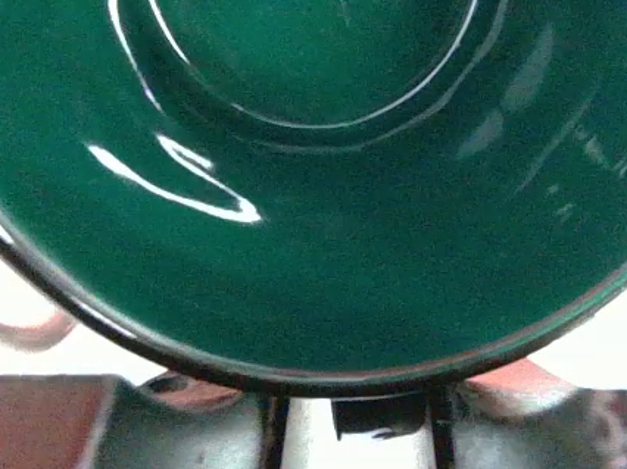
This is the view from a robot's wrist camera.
Farther one, the surface at (168, 335) or the surface at (429, 87)?
a. the surface at (429, 87)
b. the surface at (168, 335)
a

Is the surface at (445, 380) at a shallower depth than the surface at (423, 30)?
a. Yes
b. No
a

distance from the surface at (168, 335) to the surface at (317, 119)?
a. 8.6 centimeters
b. 5.0 centimeters
a

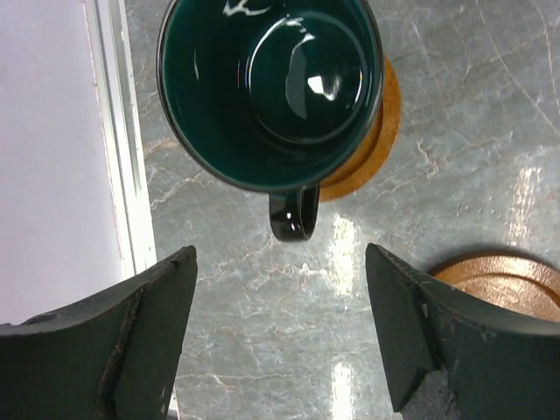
Is the surface at (368, 255) at a shallower depth than the surface at (5, 131)?
a. No
b. Yes
b

distance from the surface at (192, 188) to the surface at (18, 52)?
a. 15.1 centimeters
b. 8.8 centimeters
c. 25.9 centimeters
a

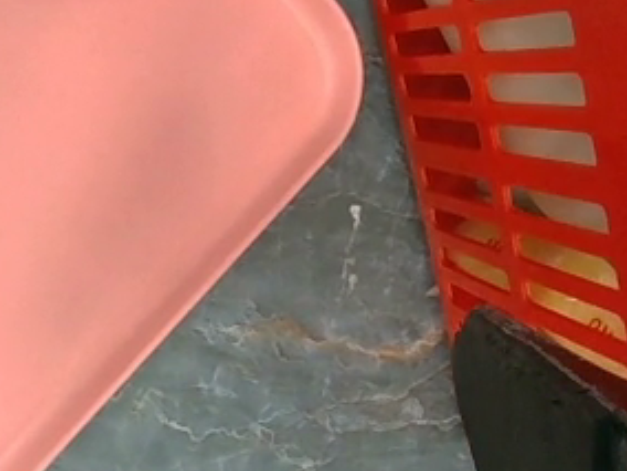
Is the surface at (210, 36) at a shallower depth than the surface at (542, 427)?
a. No
b. Yes
a

distance from the surface at (210, 36) to the surface at (365, 312)?
a. 23.8 centimeters
b. 11.5 centimeters
b

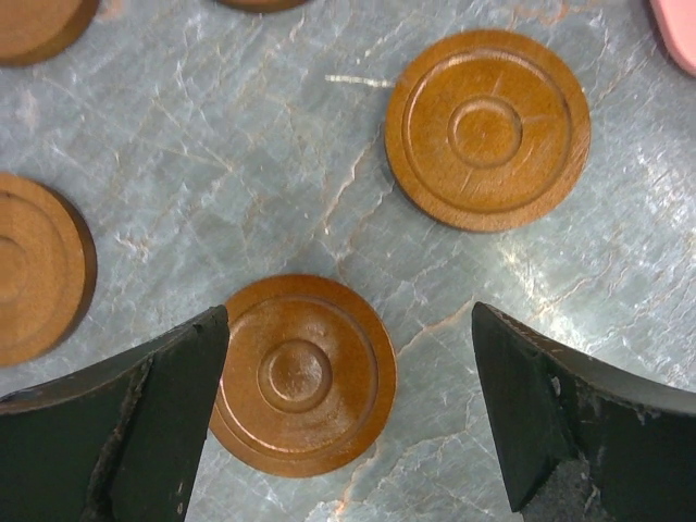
Is the surface at (659, 204) at a shallower depth than the surface at (532, 401)?
a. Yes
b. No
b

distance from the surface at (91, 451) to the surface at (268, 65)?
a. 22.4 centimeters
b. 4.9 centimeters
c. 10.5 centimeters
a

